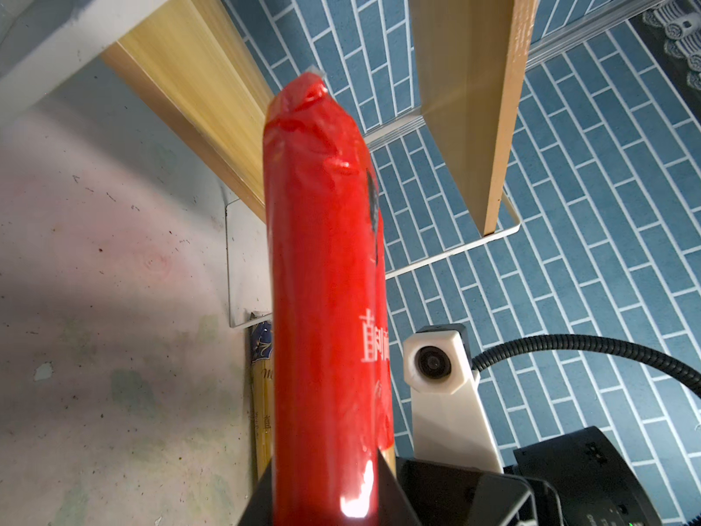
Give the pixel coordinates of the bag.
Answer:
[321,273]

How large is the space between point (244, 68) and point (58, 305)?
242 millimetres

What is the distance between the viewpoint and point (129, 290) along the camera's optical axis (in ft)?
0.854

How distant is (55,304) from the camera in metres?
0.199

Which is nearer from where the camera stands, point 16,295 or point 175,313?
point 16,295

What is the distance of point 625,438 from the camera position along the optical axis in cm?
57.5

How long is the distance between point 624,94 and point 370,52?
20.75 inches

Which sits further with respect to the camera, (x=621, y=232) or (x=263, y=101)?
(x=621, y=232)

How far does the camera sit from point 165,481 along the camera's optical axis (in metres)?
0.226

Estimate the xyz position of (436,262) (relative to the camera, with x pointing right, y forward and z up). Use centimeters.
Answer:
(19.9, 72.3, -0.5)

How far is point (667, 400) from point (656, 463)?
108 millimetres

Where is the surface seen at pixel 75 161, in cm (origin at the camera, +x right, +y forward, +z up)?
(-25.1, 25.6, 8.6)

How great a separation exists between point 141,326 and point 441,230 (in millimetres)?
641

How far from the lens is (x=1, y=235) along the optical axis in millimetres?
184

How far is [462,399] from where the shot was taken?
0.159m

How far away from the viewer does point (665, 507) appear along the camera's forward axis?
0.543 meters

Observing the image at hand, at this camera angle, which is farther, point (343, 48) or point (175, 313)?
point (343, 48)

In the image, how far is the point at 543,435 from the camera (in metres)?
0.608
